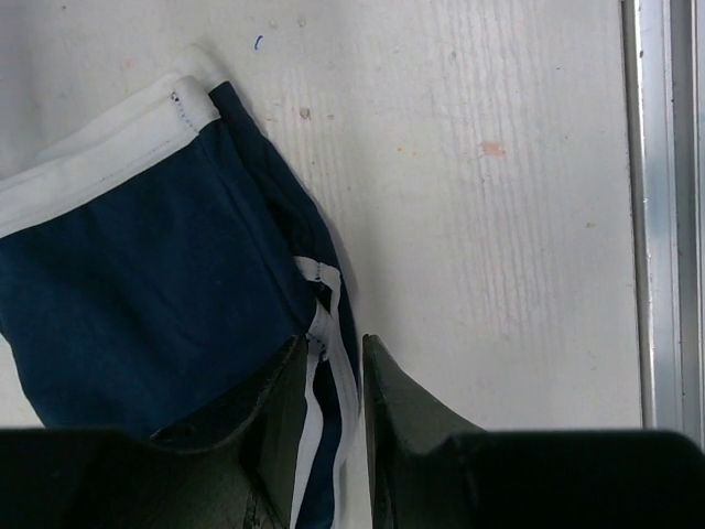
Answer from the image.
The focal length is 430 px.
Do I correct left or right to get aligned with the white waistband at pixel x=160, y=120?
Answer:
The white waistband at pixel x=160, y=120? left.
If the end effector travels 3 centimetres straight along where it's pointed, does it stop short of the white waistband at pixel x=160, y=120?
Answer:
yep
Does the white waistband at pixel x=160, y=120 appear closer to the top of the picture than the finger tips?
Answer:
Yep.
